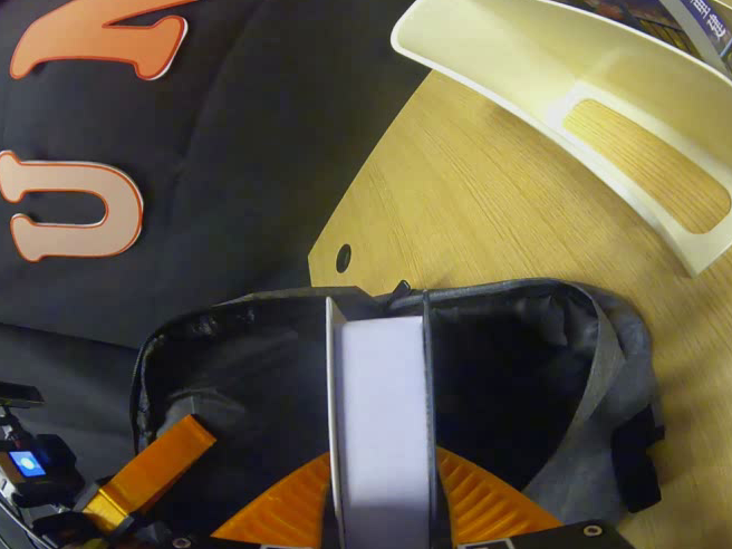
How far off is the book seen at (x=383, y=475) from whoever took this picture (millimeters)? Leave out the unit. 104
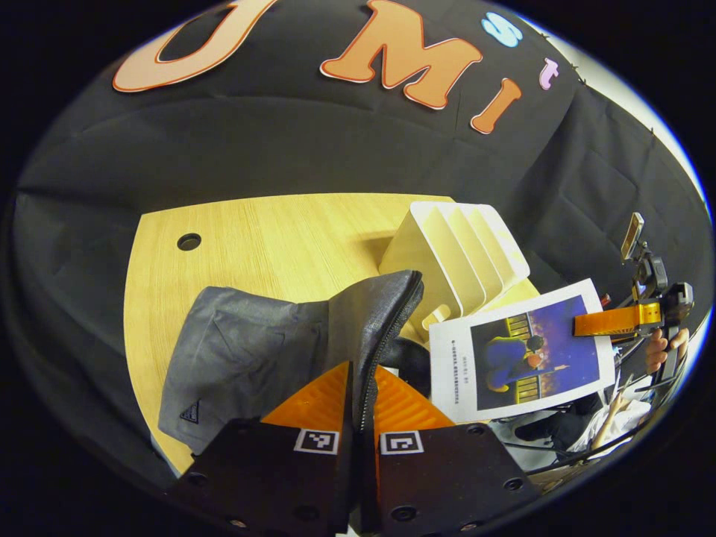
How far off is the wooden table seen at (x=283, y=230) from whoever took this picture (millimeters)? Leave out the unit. 548
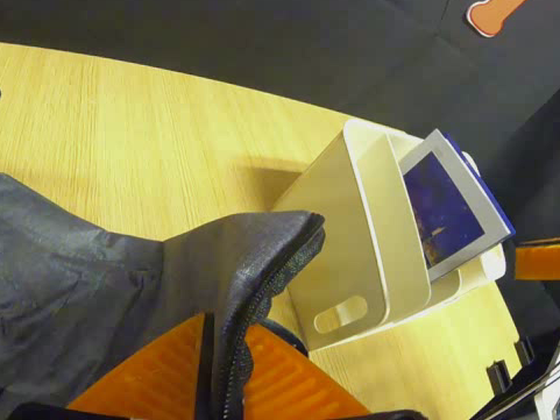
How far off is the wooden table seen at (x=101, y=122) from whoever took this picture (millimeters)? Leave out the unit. 459
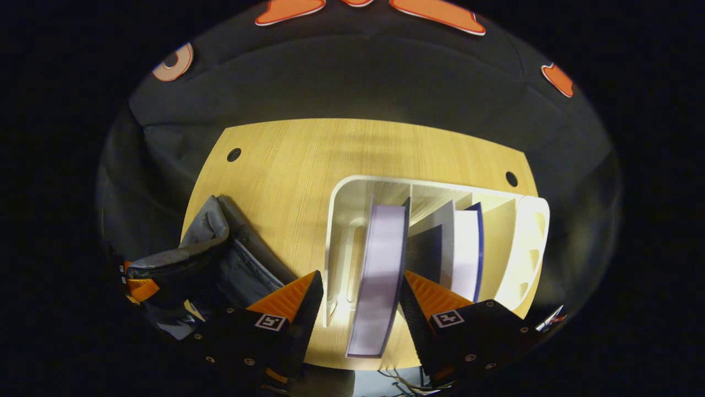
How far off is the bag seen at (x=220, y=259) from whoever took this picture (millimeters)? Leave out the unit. 301
